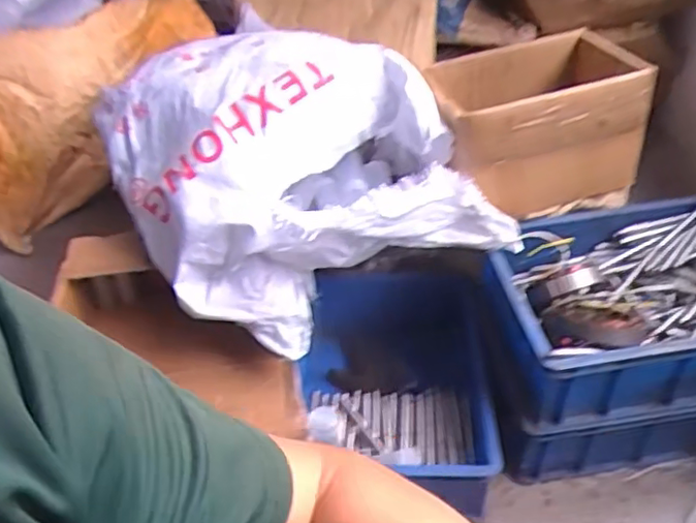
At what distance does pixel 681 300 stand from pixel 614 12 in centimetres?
82.1

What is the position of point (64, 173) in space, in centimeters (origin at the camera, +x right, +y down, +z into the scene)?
(-66.6, -20.7, 150.9)

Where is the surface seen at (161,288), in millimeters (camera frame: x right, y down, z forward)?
(-299, 44, 1032)

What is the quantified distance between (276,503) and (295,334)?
2.004 feet

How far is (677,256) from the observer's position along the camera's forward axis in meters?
1.029

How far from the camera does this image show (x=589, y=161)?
1020 mm

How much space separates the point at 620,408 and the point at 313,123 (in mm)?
612

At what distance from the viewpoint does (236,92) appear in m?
1.019

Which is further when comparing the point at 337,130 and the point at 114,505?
the point at 337,130

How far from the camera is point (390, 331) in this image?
1150mm

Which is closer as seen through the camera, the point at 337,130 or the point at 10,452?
the point at 10,452

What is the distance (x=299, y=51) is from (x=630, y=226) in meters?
0.616

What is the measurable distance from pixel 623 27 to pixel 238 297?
1174 millimetres

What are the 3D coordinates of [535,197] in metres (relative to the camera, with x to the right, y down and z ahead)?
(0.303, -0.103, 1.038)

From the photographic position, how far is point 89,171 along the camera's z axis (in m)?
1.530

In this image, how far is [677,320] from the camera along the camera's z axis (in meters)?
0.963

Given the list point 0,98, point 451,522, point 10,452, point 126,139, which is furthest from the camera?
point 0,98

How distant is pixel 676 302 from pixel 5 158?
1372 mm

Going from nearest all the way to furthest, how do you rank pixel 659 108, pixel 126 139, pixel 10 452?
pixel 10 452, pixel 126 139, pixel 659 108

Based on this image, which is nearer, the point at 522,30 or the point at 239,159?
the point at 239,159

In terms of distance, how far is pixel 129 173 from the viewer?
1056 mm

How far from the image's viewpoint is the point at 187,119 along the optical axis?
3.355 feet

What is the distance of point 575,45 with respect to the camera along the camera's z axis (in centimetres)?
108.4
